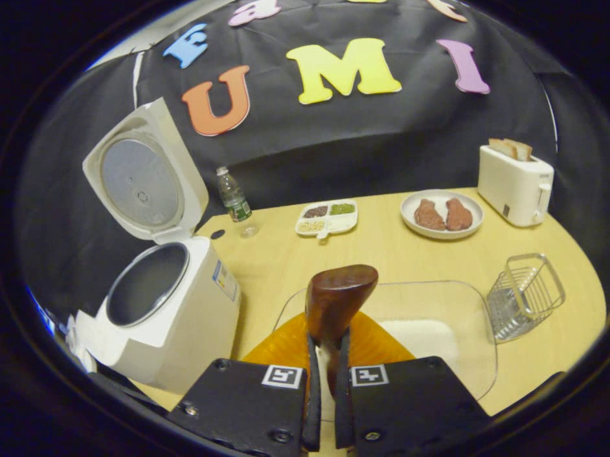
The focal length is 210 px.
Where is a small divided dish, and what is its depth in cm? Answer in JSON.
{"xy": [328, 216], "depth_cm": 55.2}
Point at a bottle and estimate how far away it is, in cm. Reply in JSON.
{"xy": [233, 199], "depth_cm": 50.3}
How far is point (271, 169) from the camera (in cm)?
72.3
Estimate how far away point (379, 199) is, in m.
0.602
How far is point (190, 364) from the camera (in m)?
0.140
